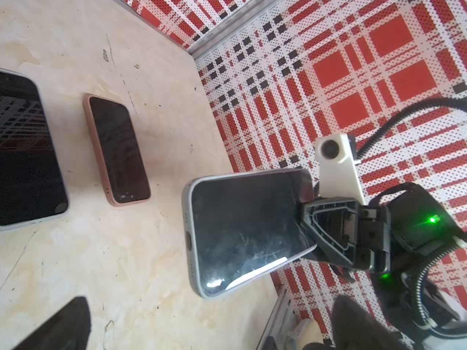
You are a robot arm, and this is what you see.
1. Say someone nudges the grey case located at column 9, row 146 straight away from the middle of the picture. Would it slide right or left?
left
2. If the pink case located at column 118, row 150 were slid straight up to the top edge of the photo, would it still be in the right half?
no
